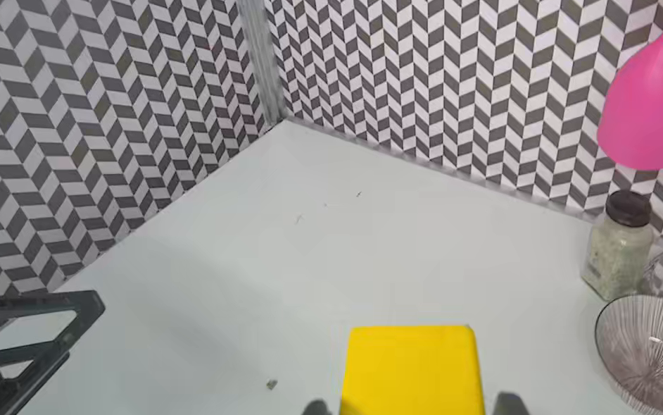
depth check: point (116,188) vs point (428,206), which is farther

point (116,188)

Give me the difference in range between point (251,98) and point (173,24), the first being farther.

170 mm

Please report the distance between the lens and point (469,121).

635 mm

